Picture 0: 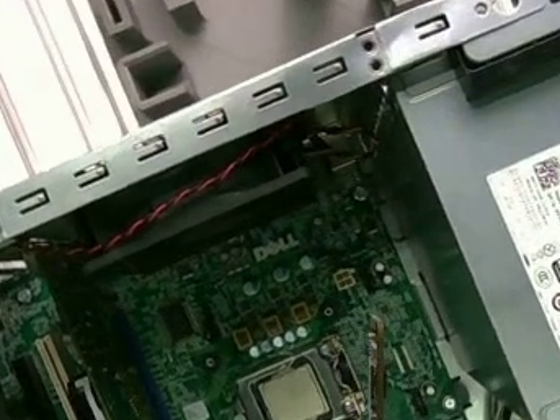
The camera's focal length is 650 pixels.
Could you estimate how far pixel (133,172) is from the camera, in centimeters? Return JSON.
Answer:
{"result_cm": 22.6}
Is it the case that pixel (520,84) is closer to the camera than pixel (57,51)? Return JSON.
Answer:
{"result": true}
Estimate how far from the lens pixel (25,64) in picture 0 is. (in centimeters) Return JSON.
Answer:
{"result_cm": 41.3}
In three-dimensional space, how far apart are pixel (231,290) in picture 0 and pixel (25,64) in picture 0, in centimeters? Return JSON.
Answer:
{"result_cm": 18.5}
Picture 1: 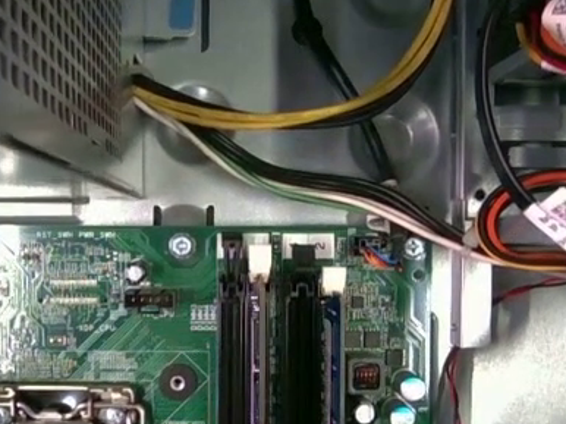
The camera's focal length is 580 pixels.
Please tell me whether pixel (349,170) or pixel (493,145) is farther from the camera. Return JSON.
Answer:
{"result": "pixel (349,170)"}
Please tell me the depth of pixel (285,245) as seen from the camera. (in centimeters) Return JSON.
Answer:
{"result_cm": 18.1}
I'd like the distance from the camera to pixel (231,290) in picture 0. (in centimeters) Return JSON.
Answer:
{"result_cm": 37.7}
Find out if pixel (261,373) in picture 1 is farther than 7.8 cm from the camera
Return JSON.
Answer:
{"result": true}
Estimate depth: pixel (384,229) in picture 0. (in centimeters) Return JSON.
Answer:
{"result_cm": 37.2}
